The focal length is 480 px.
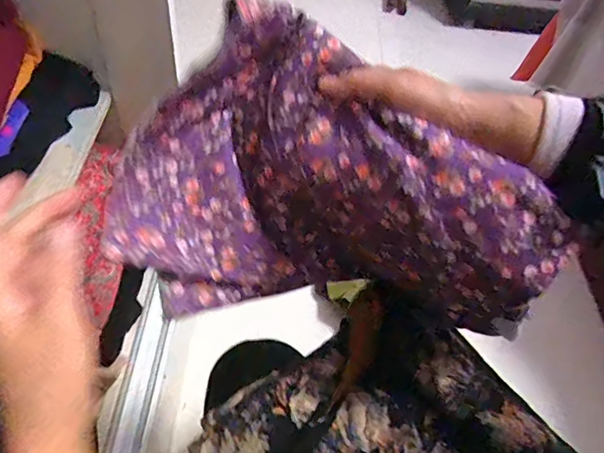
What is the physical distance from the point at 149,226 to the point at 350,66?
0.190 metres

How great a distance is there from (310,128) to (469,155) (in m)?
0.113

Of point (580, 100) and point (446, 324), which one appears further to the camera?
point (446, 324)

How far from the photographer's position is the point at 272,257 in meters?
0.404

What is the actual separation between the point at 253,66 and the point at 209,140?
65mm

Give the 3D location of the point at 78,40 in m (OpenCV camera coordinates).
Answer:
(-0.281, -0.234, 0.592)

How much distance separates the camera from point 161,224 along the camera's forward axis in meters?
0.366

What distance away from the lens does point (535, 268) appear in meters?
0.324

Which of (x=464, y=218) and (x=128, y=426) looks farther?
(x=128, y=426)

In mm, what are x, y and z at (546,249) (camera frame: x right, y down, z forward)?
(163, 15, 322)

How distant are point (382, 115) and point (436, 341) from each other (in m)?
0.229

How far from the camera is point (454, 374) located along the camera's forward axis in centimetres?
42.9

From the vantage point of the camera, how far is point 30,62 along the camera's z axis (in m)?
0.572

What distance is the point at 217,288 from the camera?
395 millimetres

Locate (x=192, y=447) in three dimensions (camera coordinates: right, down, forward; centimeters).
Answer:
(-9.8, 19.6, 42.4)

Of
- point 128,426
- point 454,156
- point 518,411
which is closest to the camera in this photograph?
point 454,156

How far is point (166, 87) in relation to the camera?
25.36 inches

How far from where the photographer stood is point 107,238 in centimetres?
34.5

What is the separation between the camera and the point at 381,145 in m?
0.326

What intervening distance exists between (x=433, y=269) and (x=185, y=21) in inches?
16.65

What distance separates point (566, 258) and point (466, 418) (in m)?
0.169

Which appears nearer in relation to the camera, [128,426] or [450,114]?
[450,114]

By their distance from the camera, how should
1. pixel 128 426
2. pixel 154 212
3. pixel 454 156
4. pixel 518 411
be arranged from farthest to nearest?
pixel 128 426 > pixel 518 411 > pixel 154 212 > pixel 454 156
